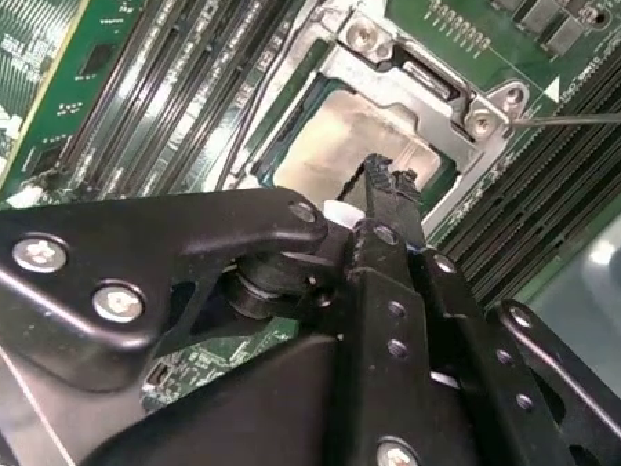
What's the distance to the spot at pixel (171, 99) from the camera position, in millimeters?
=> ~168 mm
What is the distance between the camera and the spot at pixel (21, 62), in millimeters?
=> ~165 mm
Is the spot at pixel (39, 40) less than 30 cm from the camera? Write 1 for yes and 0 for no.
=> 1
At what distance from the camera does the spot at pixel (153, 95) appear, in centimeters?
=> ~16.7 cm
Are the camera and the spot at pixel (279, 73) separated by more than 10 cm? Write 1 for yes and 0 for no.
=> 1
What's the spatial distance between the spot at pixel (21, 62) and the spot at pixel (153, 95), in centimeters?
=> ~3.9 cm
